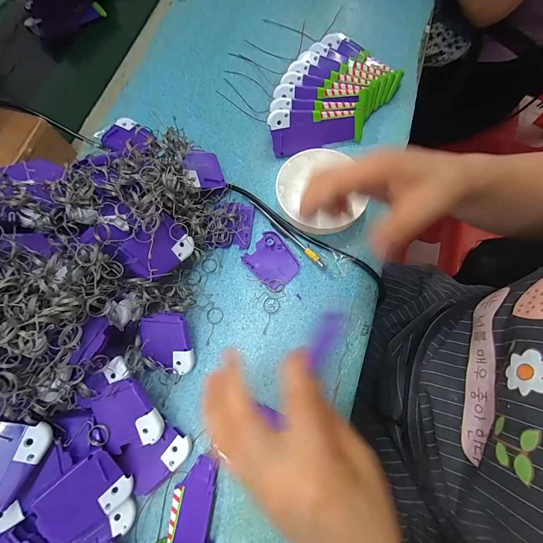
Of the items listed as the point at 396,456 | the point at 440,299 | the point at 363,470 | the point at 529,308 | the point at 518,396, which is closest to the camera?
the point at 363,470

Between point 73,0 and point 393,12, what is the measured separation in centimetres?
51.7

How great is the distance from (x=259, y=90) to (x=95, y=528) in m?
0.519

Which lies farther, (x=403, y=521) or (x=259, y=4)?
(x=259, y=4)

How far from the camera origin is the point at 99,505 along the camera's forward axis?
0.774ft

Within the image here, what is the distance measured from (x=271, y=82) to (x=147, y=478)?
1.615ft

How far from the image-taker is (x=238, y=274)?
0.328 metres

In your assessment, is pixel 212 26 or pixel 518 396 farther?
pixel 212 26

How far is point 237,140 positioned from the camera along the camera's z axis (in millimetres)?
382

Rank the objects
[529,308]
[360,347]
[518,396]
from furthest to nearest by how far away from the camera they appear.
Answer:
[360,347] → [529,308] → [518,396]

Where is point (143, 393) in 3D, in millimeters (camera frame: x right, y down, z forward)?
(-117, 112, 257)

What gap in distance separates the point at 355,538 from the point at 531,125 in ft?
5.817

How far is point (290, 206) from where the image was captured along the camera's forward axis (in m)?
0.340

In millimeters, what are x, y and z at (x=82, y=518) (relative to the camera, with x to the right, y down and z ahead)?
(-155, 202, 230)

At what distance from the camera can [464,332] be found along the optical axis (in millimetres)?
299

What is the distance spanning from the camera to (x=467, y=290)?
17.32 inches

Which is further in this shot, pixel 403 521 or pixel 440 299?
pixel 440 299

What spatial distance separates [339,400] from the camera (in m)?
0.283

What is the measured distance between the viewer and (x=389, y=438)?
0.347 metres

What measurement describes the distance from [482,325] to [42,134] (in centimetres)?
52.9

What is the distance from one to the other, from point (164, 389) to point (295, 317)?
0.156 meters

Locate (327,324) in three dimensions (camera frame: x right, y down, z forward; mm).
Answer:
(62, 58, 309)

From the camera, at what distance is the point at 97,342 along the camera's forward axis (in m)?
0.247
